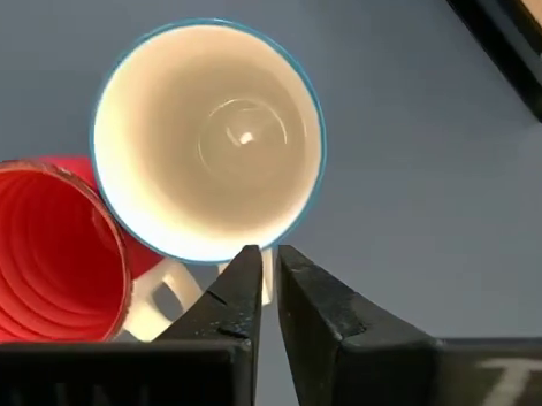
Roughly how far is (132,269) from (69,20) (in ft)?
0.657

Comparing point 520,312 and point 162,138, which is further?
point 520,312

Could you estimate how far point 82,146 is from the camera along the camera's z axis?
25.8 cm

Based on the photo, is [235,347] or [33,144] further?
[33,144]

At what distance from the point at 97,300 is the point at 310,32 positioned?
194 millimetres

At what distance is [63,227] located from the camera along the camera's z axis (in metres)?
0.188

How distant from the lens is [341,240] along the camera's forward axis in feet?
0.798

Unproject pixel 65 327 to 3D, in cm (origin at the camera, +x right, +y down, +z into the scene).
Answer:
(-9.8, 5.9, 17.0)

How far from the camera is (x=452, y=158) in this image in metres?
0.227

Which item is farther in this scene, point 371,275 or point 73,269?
point 371,275

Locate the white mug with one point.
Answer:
(207, 142)

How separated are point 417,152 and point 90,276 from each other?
0.199 m

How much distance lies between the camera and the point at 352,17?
0.223m

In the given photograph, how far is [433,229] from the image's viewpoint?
235 millimetres

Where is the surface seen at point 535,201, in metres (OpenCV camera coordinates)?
(0.151, -0.001, 0.225)

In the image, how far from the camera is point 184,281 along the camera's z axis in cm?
20.7

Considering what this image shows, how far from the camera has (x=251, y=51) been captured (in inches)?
5.33

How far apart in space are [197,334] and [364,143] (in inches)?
7.69
